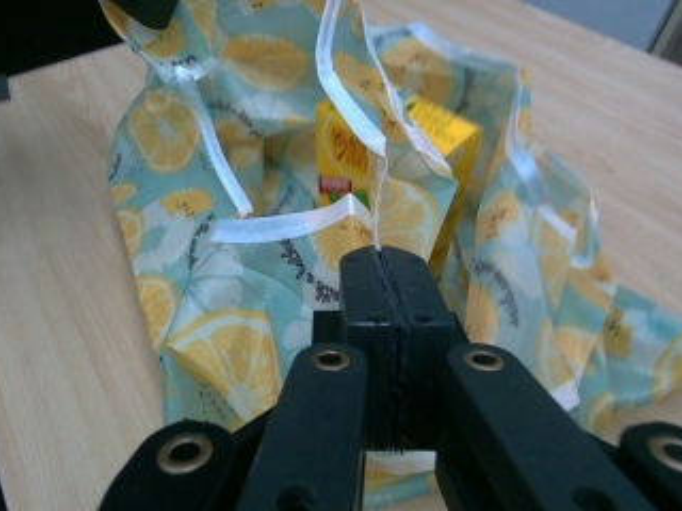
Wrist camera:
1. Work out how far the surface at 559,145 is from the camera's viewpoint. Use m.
0.358 m
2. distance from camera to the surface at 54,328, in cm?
25.7 cm
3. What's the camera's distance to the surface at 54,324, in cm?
25.9 cm
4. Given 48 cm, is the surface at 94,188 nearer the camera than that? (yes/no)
yes
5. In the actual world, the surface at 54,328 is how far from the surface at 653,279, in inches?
13.7 in
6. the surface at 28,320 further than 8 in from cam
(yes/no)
yes
